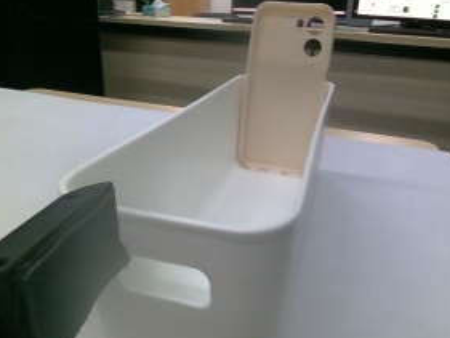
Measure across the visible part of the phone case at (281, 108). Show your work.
Physical size ≈ 16.9 cm
Opposite edges: (273, 170), (296, 4)
Size in pixels = √((296 - 273)² + (170 - 4)²) = 168 px
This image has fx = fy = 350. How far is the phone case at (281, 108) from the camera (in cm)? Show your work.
Distance = focal length × physical size / size in pixels = 350 × 16.9 / 168 = 35.2 cm
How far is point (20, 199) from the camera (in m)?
0.306
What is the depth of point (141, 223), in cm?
12.4
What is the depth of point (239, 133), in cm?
37.0
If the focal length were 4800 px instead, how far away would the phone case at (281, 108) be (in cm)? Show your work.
Distance = focal length × physical size / size in pixels = 4800 × 16.9 / 168 = 482.9 cm
